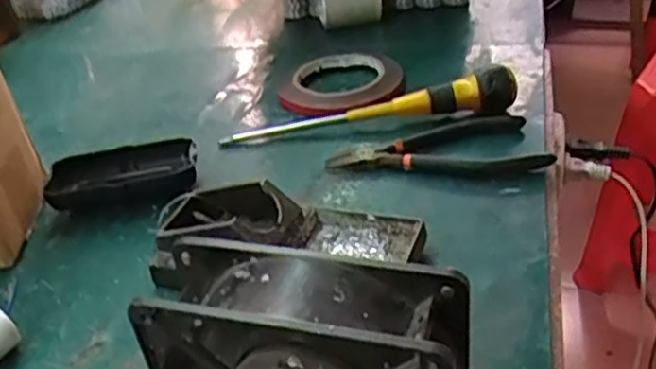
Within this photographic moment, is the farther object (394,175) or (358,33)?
(358,33)

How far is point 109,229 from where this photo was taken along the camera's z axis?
49.4cm

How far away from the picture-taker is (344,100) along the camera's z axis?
23.03 inches

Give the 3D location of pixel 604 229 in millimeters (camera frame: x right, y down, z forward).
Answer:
(490, 80, 1205)

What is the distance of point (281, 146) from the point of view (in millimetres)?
553

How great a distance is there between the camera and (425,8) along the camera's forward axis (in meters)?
0.77

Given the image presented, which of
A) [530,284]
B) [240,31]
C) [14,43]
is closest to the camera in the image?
[530,284]

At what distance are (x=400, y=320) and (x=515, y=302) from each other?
0.16 meters

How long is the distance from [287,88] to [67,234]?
0.767 ft

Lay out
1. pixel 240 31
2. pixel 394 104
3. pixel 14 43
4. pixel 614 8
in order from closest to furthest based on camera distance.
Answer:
pixel 394 104 → pixel 14 43 → pixel 240 31 → pixel 614 8

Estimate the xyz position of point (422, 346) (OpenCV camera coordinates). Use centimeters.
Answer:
(3.0, 5.1, 21.4)

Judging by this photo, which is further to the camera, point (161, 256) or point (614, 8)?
point (614, 8)

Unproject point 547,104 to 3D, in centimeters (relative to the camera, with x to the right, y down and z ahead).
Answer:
(18.1, -6.6, 56.1)

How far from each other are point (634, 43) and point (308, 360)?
6.328ft

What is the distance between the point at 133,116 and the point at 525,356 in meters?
0.43

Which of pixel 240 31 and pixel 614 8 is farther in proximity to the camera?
pixel 614 8

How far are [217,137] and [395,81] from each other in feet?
0.54

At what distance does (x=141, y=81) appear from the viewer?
0.70 metres

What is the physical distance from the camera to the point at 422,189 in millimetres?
487

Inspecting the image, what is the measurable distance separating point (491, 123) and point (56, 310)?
340mm

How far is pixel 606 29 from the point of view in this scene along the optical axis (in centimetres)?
186.8

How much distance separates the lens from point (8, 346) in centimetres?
38.9

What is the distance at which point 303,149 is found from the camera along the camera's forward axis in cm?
54.5
